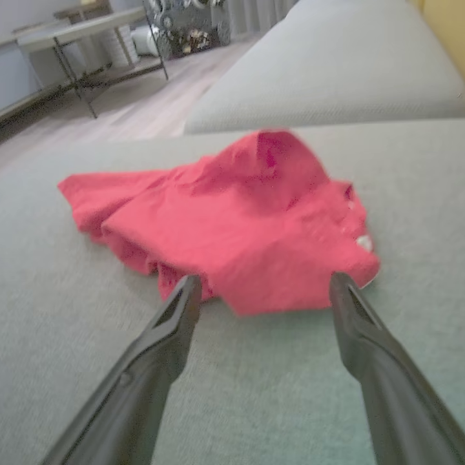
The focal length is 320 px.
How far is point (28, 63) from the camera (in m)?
2.100
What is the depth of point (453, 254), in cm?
21.4
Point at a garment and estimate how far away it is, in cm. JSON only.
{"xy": [234, 220], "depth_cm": 20.2}
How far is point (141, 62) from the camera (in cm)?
309.9
